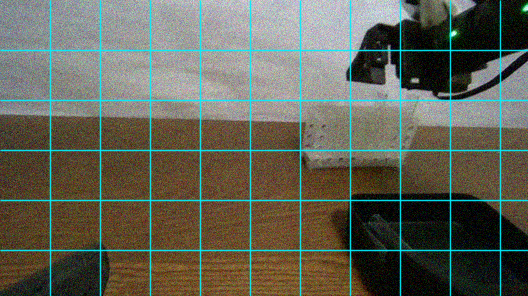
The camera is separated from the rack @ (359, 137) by 18.1 inches.
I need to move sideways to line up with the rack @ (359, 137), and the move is 6.6 inches to the right.
